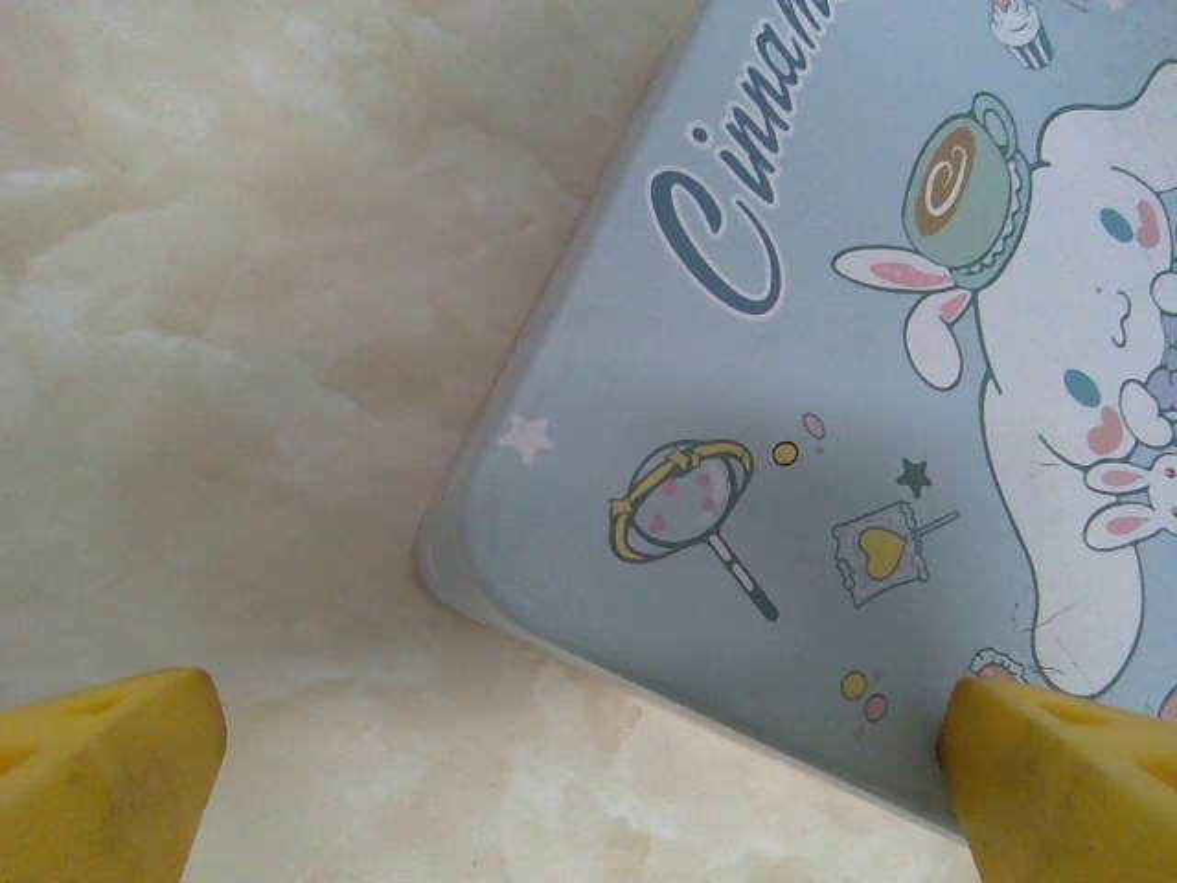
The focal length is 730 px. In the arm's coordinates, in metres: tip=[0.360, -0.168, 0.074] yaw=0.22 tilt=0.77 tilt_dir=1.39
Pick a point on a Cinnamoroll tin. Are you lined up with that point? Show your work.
Cinnamoroll tin: pixel (828, 424)
Going straight down, the gripper lands at: (477, 680)
Error right in the image ≈ 0.029 m
Error up in the image ≈ 0.037 m
Image right, in the arm's axes = (cos(yaw), sin(yaw)) = (cos(0.22), sin(0.22)) = (0.976, 0.218)
Image up, in the arm's axes = (-sin(yaw), cos(yaw)) = (-0.218, 0.976)
Move = error right × image right + error up × image up = 0.029 × (0.976, 0.218) + 0.037 × (-0.218, 0.976) = (0.020, 0.042) m
Goal = tip + move = (0.360, -0.168) + (0.020, 0.042) = (0.380, -0.126) m
Distance to move = √(0.020² + 0.042²) = 0.047 m
Lined up (within 0.02 m)? 0.047 ≥ 0.02, so no
